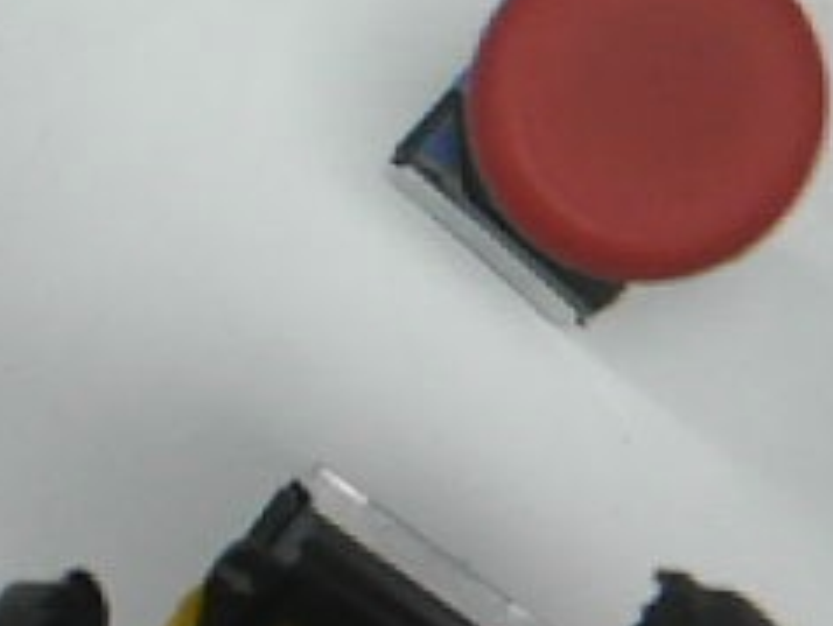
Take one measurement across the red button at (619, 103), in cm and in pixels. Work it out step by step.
Real size: about 3.8 cm
Endpoints: (467, 103), (824, 103)
Size in the image = 824 - 467 = 357 px
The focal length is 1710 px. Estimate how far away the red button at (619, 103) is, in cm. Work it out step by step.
Depth = focal length * real size / size in the image = 1710 * 3.8 / 357 = 18.2 cm
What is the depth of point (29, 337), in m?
0.250
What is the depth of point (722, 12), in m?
0.181
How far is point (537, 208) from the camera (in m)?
0.179
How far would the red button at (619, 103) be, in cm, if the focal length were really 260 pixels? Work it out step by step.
Depth = focal length * real size / size in the image = 260 * 3.8 / 357 = 2.8 cm
